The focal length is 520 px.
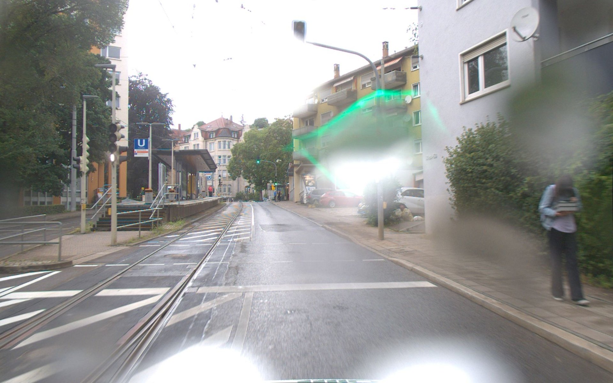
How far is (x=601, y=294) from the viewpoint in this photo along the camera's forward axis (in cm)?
699

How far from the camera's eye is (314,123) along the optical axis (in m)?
67.5

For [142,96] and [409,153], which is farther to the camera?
[142,96]

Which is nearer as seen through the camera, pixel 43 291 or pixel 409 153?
pixel 43 291

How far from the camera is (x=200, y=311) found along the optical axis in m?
6.65

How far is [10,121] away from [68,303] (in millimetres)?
26349

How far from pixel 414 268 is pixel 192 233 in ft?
37.3

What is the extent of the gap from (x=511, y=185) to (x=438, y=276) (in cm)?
287

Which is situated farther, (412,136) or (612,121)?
(412,136)

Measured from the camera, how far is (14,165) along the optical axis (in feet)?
94.4

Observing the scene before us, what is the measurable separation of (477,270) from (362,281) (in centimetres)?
230

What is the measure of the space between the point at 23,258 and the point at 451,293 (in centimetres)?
1010

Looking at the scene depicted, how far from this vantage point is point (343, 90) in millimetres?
60317

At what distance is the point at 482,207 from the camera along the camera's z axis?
38.6 feet

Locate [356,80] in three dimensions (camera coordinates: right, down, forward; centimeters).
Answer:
(525, -1210, 6042)

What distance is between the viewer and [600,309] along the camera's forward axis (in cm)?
622

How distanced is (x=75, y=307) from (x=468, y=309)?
521 cm

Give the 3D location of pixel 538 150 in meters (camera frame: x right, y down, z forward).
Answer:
(4.33, -0.68, 9.82)

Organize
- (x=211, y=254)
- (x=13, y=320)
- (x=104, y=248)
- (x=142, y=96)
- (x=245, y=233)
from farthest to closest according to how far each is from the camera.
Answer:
(x=142, y=96) > (x=245, y=233) > (x=104, y=248) > (x=211, y=254) > (x=13, y=320)

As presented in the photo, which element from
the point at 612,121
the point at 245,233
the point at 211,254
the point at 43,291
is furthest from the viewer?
the point at 245,233

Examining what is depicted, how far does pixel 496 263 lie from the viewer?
10.1m

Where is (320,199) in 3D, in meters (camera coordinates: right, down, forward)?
(0.83, 1.01, 49.49)

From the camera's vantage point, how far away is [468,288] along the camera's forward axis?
764cm
